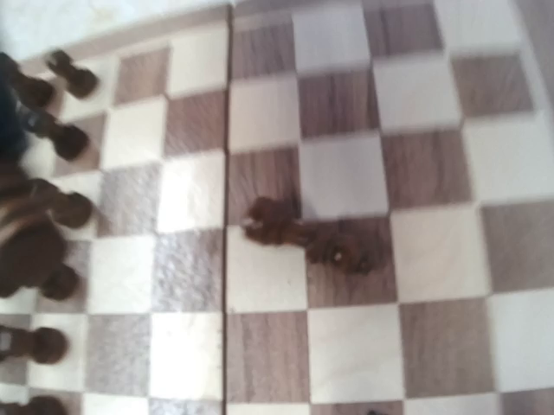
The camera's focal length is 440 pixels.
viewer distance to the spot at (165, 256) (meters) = 0.160
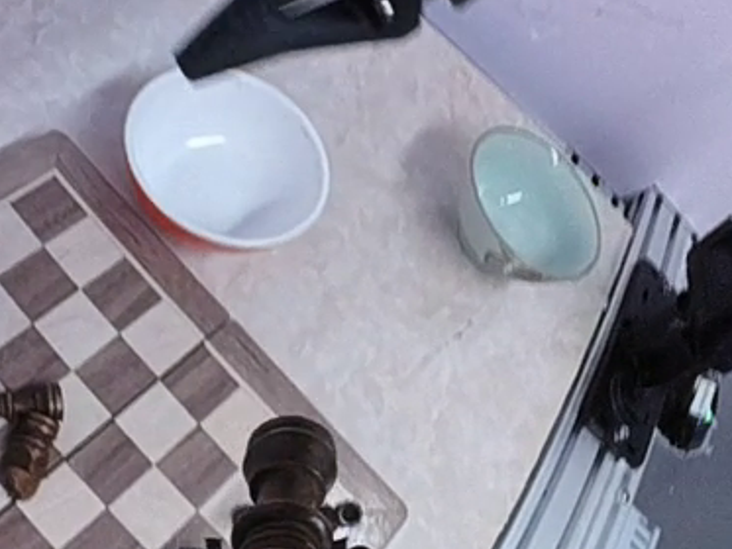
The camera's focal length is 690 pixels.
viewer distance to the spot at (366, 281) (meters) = 0.446
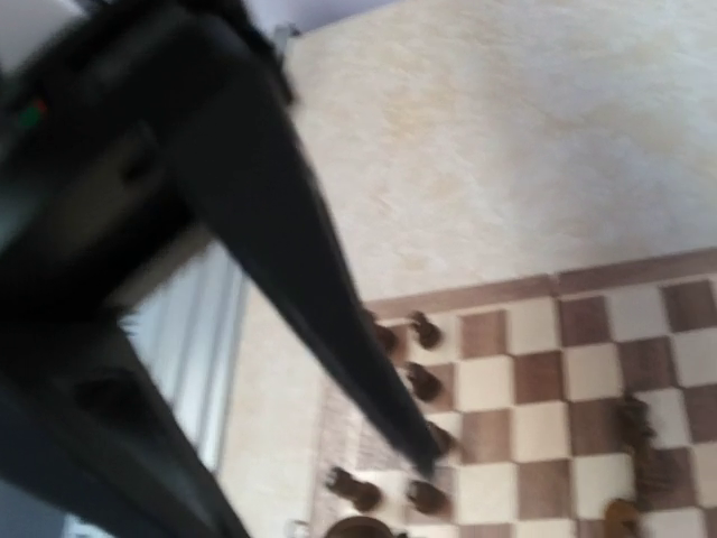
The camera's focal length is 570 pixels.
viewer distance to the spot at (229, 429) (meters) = 0.388
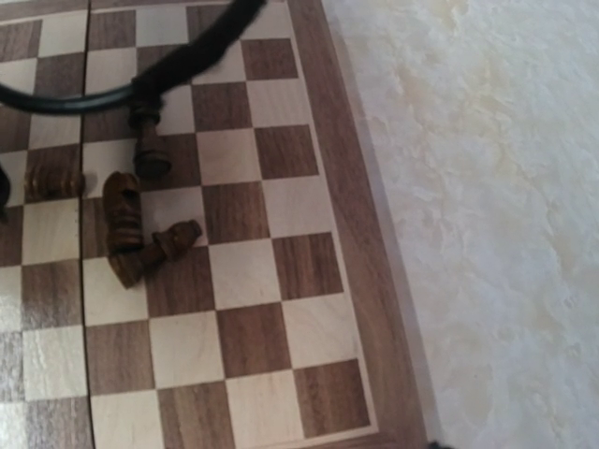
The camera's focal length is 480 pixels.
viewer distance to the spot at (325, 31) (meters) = 0.279
